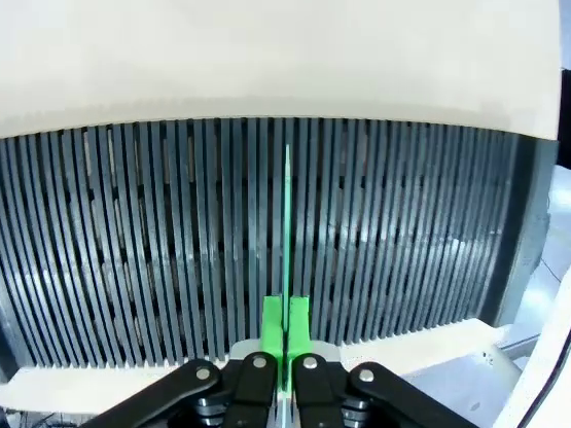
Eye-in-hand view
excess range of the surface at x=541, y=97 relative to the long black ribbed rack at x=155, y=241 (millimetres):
66
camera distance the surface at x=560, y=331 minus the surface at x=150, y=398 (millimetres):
366
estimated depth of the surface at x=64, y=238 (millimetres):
210
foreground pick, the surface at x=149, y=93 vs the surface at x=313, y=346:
surface at x=313, y=346
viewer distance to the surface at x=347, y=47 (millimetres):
234
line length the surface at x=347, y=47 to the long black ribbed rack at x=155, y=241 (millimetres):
182
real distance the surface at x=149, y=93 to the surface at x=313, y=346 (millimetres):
183
